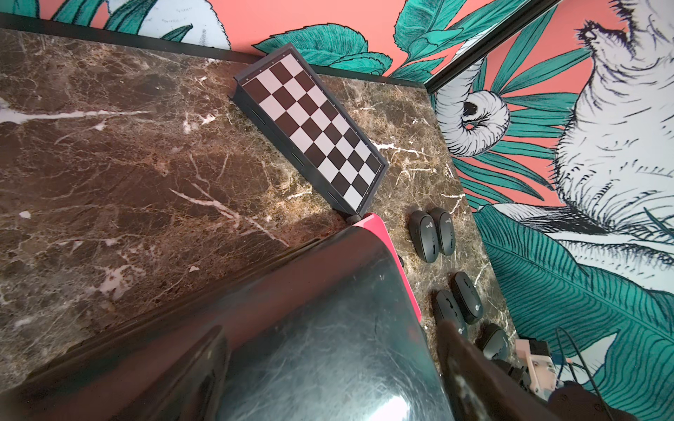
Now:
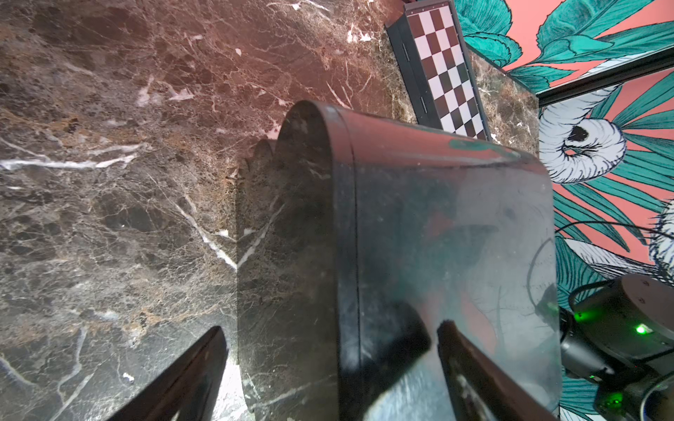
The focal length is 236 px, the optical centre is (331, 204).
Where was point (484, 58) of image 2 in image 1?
[358, 77]
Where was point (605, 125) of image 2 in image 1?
[486, 95]
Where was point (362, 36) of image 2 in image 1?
[204, 119]
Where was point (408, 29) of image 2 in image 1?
[249, 97]
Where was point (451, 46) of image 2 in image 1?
[307, 91]
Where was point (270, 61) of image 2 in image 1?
[81, 203]
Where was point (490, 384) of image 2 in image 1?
on the gripper
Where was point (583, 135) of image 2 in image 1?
[473, 109]
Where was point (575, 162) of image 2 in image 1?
[476, 134]
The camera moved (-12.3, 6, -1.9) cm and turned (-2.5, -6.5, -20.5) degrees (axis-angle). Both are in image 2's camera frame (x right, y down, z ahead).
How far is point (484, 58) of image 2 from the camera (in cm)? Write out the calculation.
In image 1: (358, 77)
Lens distortion: small, but non-square pixels can throw off triangulation
Estimated depth: about 49.4 cm
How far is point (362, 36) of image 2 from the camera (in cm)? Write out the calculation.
In image 1: (204, 119)
Lens distortion: small, but non-square pixels can throw off triangulation
Estimated depth: about 32.5 cm
